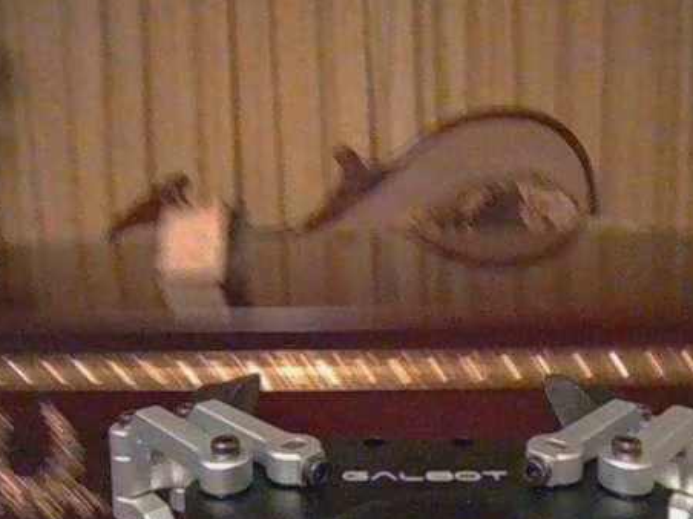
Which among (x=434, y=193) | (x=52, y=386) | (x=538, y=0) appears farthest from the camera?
(x=538, y=0)

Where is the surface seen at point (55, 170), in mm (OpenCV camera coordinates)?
(-1216, -375, 2563)

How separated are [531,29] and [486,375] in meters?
2.30

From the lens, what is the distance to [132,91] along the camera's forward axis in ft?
8.15

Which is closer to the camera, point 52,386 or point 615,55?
point 52,386

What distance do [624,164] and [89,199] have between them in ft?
7.35

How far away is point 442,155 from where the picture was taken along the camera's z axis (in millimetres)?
1878

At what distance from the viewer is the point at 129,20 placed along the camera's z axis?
7.999ft

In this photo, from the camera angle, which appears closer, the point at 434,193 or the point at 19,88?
the point at 434,193

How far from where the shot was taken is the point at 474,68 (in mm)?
2358

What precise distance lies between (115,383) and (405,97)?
85.21 inches

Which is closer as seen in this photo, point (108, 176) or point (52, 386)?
point (52, 386)

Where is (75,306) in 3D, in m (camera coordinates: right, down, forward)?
(-0.179, 0.031, 0.406)

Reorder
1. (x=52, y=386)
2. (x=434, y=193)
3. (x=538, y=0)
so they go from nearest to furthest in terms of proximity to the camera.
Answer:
(x=52, y=386) < (x=434, y=193) < (x=538, y=0)

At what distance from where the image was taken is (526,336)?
34.7 cm

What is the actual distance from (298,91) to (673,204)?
63.40 inches

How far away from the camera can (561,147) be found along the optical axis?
1.86 metres

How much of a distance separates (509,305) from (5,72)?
2.73 m

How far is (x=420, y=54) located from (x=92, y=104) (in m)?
1.36

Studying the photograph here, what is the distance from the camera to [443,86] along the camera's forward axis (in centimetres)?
236.8

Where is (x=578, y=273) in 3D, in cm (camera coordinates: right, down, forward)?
(17.9, 1.1, 45.2)

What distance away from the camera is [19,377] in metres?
0.39

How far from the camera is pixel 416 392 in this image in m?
0.36
